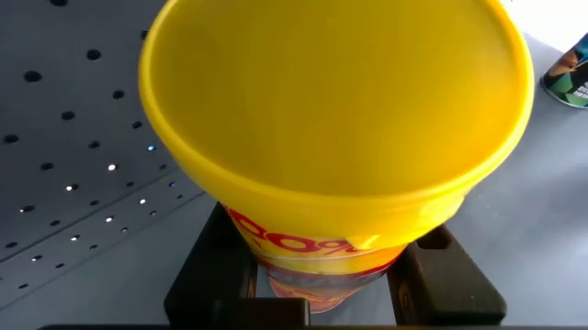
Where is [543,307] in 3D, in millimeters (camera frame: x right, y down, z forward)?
(197, 109, 238)

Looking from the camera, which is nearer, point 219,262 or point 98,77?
point 219,262

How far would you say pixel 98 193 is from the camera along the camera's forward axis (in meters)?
0.223

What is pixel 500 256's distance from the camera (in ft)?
0.849

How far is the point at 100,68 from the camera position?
6.67 inches

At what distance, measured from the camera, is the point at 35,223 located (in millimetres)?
207

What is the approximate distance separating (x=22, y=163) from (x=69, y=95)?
0.051m

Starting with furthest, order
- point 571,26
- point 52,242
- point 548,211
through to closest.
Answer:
point 571,26, point 548,211, point 52,242

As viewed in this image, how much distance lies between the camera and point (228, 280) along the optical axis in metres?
0.070

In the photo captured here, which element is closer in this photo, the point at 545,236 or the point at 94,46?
the point at 94,46

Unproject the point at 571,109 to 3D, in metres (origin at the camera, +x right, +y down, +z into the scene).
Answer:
(0.339, -0.074, 0.367)

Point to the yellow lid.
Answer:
(335, 101)

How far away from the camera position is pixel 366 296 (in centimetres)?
23.4

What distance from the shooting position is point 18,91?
156 mm

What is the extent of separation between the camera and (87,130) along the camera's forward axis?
0.616 feet

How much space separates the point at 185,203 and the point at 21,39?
0.564ft

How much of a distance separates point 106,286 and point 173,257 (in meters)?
0.054

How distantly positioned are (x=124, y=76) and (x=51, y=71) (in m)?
0.034
